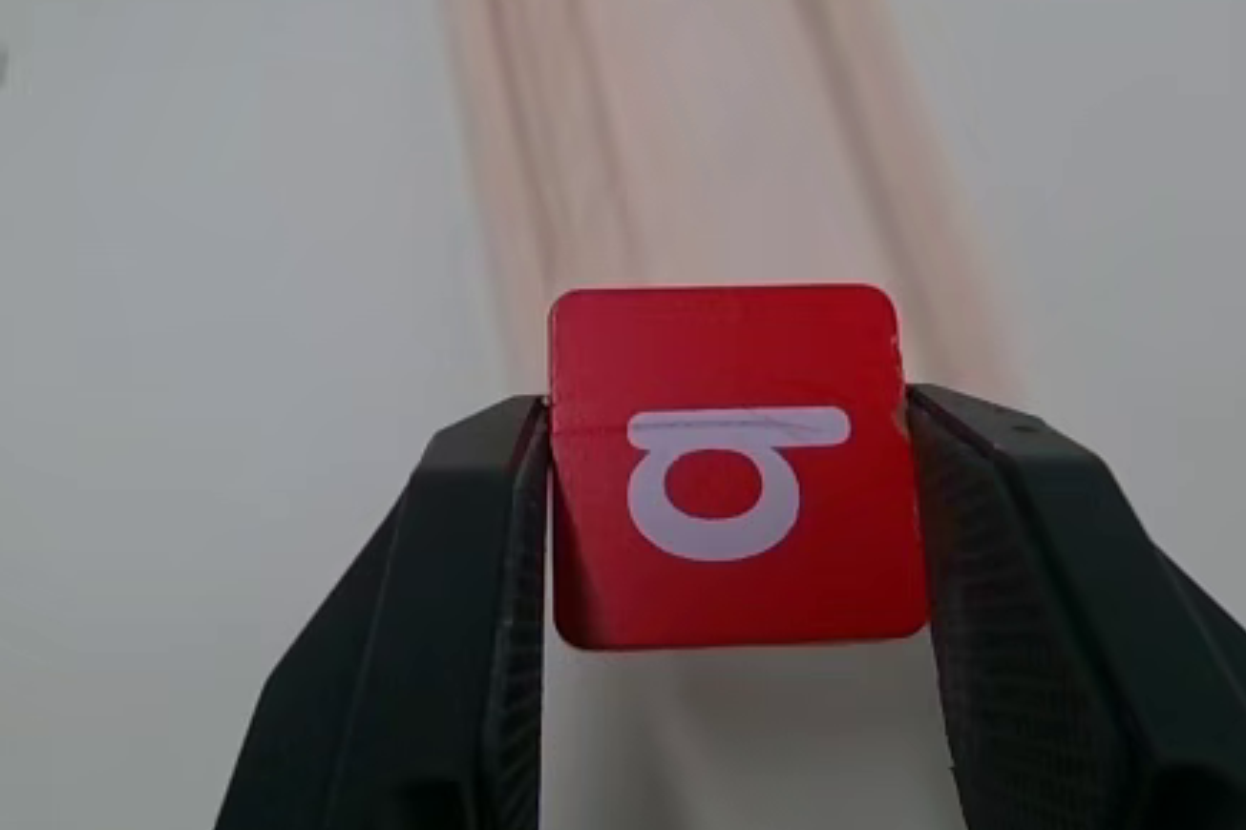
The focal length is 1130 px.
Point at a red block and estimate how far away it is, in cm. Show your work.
Location: (731, 459)
Edges: (730, 289), (741, 641)
Size in the image = √((741 - 730)² + (641 - 289)²) = 352 px
Actual size ≈ 3.1 cm
Depth = focal length × actual size / size in the image = 1130 × 3.1 / 352 = 10.0 cm
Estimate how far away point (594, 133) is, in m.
0.164
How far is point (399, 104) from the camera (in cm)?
16.6
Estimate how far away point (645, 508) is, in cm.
9.6
